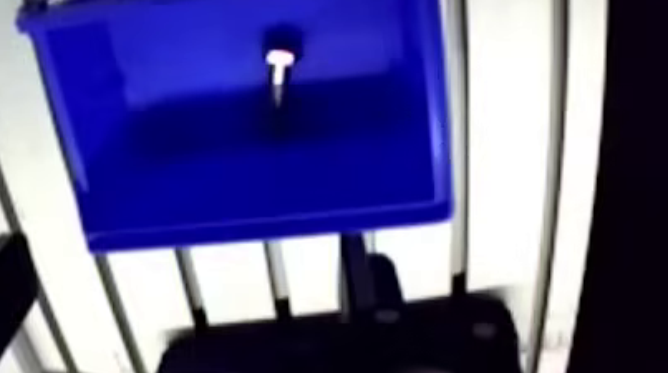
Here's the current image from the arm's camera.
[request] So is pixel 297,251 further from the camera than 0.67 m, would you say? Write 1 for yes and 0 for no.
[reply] 0
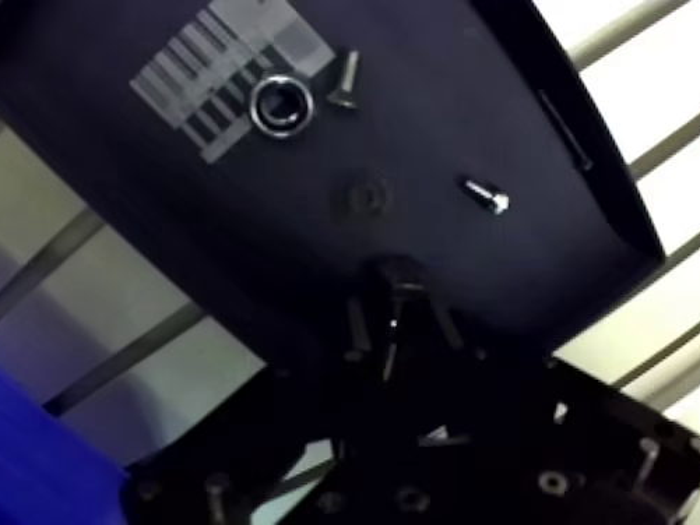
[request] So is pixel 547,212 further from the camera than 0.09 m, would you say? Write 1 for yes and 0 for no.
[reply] 1
